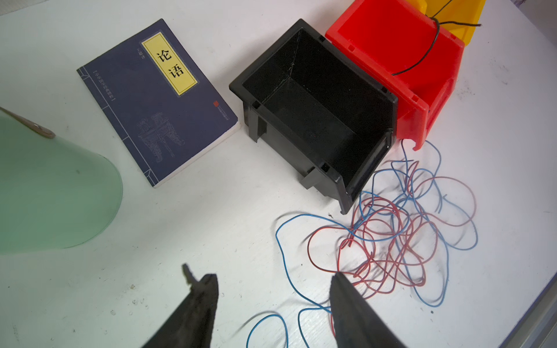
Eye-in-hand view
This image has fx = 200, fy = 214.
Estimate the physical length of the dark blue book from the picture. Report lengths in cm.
18.5 cm.

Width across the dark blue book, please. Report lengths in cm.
12.7 cm.

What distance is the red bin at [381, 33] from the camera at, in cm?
30.0 cm.

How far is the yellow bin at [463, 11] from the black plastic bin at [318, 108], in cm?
27.9 cm.

